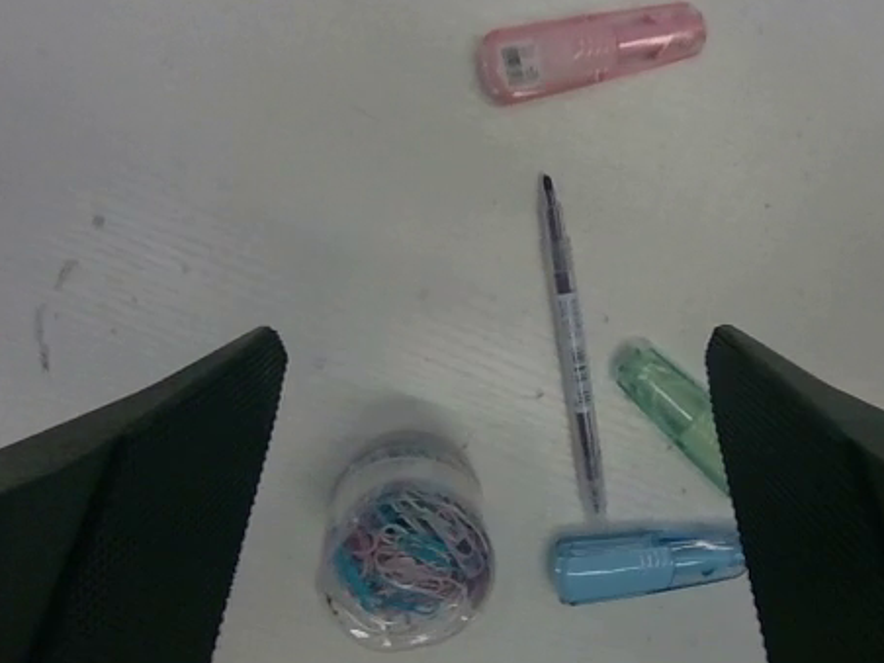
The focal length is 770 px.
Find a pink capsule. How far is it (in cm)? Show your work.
Position in the image: (593, 53)
Edge pixels: (479, 71), (704, 31)
Size in pixels = sqrt((704 - 479)^2 + (71 - 31)^2) = 229 px
Physical size: about 8.6 cm
Depth = focal length * physical size / size in pixels = 770 * 8.6 / 229 = 28.9 cm
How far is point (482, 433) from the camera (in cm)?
30.1
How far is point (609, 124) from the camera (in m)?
0.292
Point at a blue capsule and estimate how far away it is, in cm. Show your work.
Position in the image: (642, 560)
Edge pixels: (644, 528), (651, 590)
Size in pixels = sqrt((651 - 644)^2 + (590 - 528)^2) = 62 px
Physical size: about 2.5 cm
Depth = focal length * physical size / size in pixels = 770 * 2.5 / 62 = 31.0 cm
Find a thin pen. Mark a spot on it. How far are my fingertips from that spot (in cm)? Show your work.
Where the fingertips would meet: at (484, 386), depth: about 14.8 cm
Thin pen: at (570, 337), depth: about 29.3 cm
Ahead = object depth - fingertip depth = 29.3 - 14.8 = 14.5 cm
Right of the fingertips: about 2.5 cm
Down from the fingertips: about 0.5 cm
Distance = sqrt(ahead^2 + right^2 + down^2) = sqrt(14.5^2 + 2.5^2 + 0.5^2) = 14.7 cm
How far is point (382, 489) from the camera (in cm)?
25.0
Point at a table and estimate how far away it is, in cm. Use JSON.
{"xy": [184, 20], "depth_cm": 26.4}
